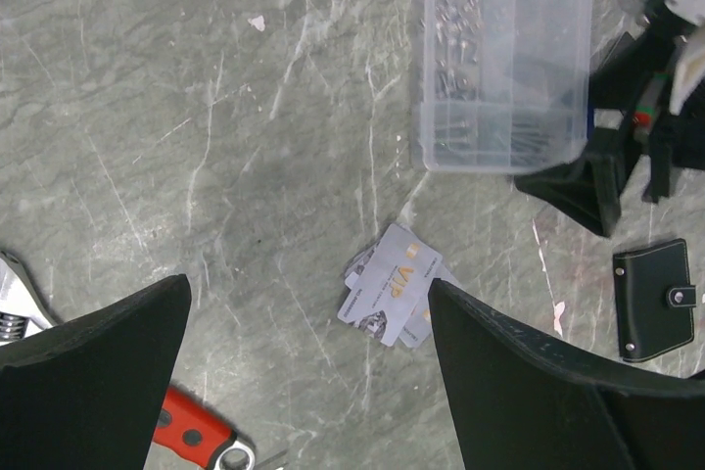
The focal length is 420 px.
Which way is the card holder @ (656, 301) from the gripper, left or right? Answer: right
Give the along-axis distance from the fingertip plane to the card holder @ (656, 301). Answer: ~12.6 cm
